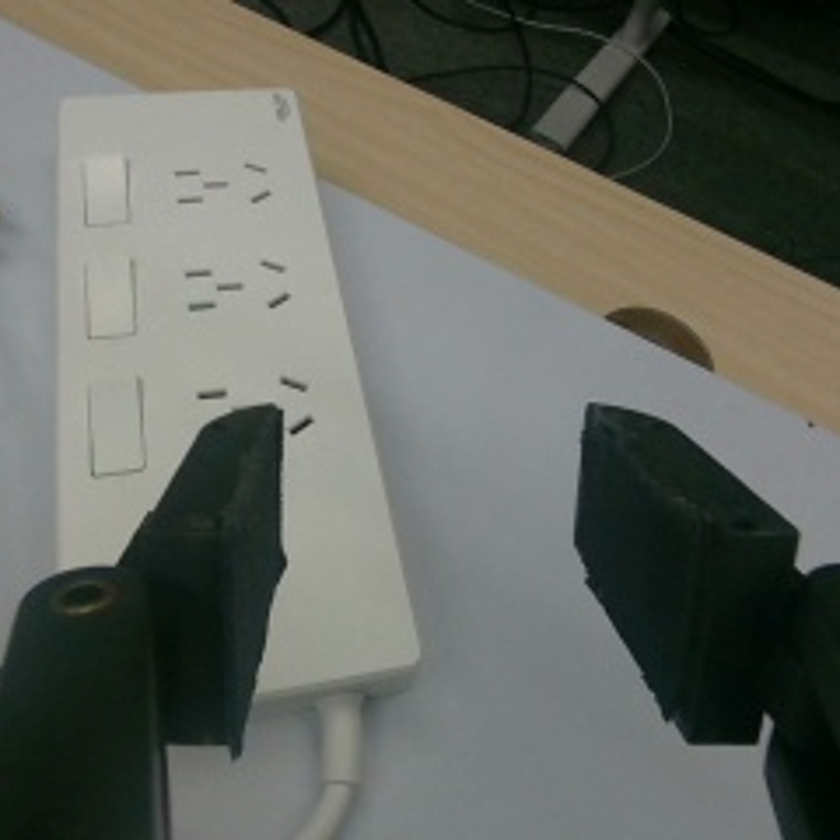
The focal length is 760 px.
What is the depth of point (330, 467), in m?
0.204
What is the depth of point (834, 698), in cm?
5.9
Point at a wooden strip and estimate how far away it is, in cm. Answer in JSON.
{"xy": [834, 358], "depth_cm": 30.3}
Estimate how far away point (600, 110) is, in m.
1.342
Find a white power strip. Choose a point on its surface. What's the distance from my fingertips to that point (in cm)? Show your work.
Where the fingertips would meet: at (422, 463), depth: about 11.2 cm
White power strip: at (201, 306), depth: about 22.7 cm
Forward = object depth - fingertip depth = 22.7 - 11.2 = 11.5 cm
Right of the fingertips: about -5.7 cm
Down from the fingertips: about -4.0 cm
Distance = sqrt(forward^2 + right^2 + down^2) = sqrt(11.5^2 + (-5.7)^2 + (-4.0)^2) = 13.4 cm
